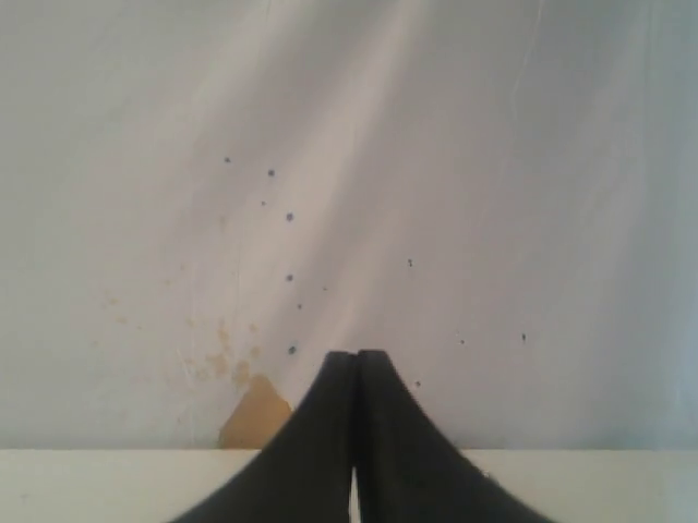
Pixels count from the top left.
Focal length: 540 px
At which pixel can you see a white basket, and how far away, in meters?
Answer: not in view
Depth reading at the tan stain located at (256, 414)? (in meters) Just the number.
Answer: 0.715
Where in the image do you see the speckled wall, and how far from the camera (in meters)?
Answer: (436, 163), 0.678 metres
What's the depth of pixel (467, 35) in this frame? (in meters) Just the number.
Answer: 0.647
